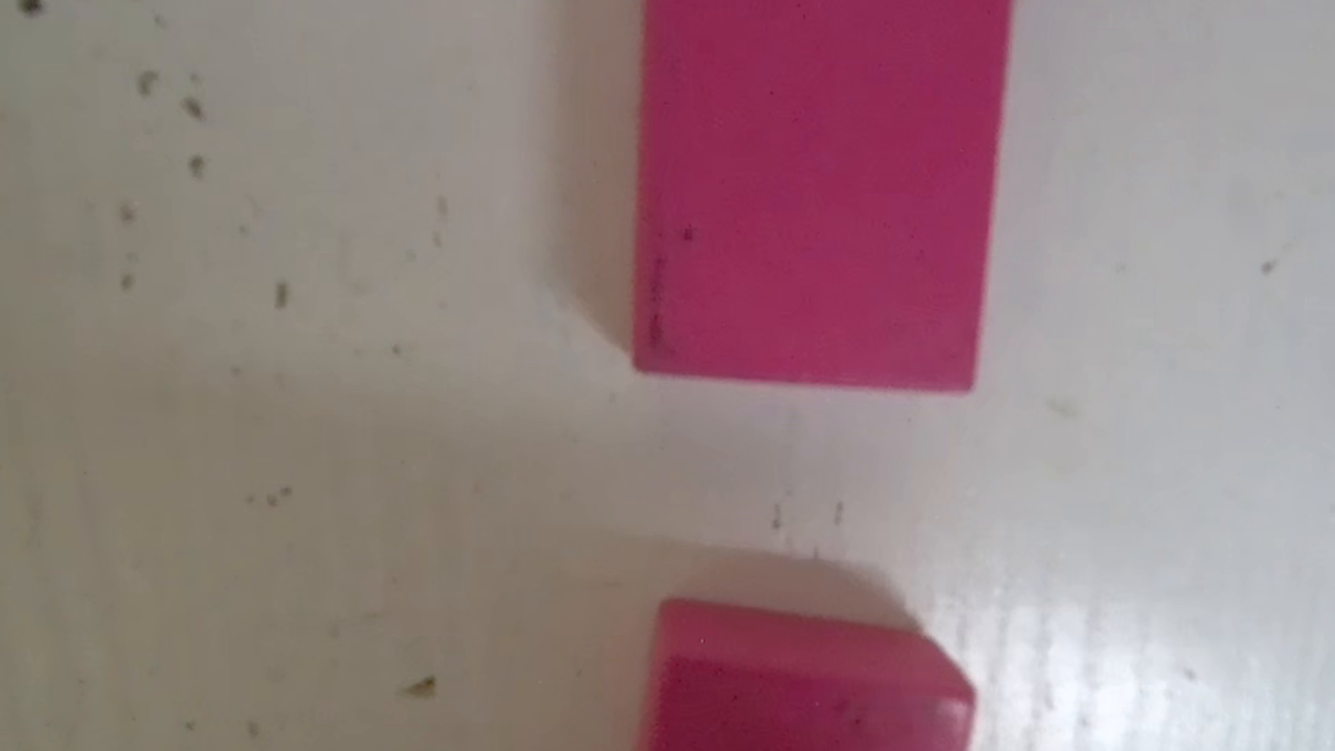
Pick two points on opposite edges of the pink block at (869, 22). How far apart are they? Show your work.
Real span ~ 2.8 cm
Opposite edges: (647, 11), (1008, 30)
Apparent span = sqrt((1008 - 647)**2 + (30 - 11)**2) = 361 px
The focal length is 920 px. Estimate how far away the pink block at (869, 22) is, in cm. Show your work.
Depth = focal length * real span / apparent span = 920 * 2.8 / 361 = 7.1 cm
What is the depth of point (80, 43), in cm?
7.6
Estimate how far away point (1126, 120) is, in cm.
8.4
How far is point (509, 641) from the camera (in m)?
0.09
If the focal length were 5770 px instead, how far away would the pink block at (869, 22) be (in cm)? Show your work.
Depth = focal length * real span / apparent span = 5770 * 2.8 / 361 = 44.8 cm
